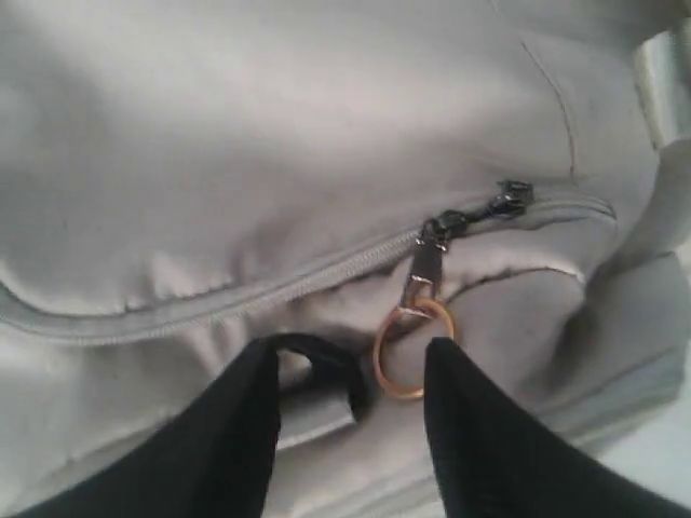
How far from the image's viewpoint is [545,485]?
6.5 centimetres

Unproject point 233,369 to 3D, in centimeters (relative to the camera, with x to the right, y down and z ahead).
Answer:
(-2.1, 2.5, 10.0)

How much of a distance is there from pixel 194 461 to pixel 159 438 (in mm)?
10

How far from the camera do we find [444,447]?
0.101 metres

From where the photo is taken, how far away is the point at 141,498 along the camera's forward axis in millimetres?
62

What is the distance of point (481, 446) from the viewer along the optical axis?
3.06 inches

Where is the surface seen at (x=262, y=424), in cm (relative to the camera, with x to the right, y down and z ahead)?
(-1.5, 3.6, 10.0)

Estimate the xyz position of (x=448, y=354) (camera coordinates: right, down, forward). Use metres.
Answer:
(0.021, 0.024, 0.106)

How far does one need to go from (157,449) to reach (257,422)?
0.024 meters

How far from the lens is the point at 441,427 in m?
0.102

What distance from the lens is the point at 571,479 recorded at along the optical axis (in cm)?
6.7

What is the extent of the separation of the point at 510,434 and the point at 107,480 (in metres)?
0.055

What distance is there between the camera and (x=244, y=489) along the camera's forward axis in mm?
87

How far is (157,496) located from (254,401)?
3.1 centimetres

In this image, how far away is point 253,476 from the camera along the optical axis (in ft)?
0.307

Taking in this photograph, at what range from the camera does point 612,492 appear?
0.209 ft
